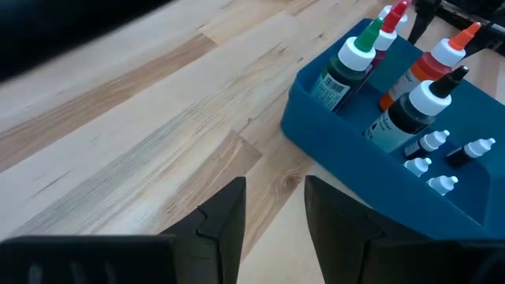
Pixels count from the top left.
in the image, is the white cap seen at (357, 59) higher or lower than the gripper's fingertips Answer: Higher.
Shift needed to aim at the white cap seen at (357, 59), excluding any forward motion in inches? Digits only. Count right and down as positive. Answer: (3.0, -1.9)
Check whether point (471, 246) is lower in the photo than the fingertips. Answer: Yes.
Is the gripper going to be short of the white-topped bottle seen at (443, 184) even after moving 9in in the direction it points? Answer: No.
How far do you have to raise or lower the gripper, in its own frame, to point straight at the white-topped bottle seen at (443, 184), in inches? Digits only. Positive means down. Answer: 2.4
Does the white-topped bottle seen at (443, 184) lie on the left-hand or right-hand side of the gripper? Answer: right
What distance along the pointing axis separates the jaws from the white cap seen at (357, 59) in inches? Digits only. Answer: 5.1
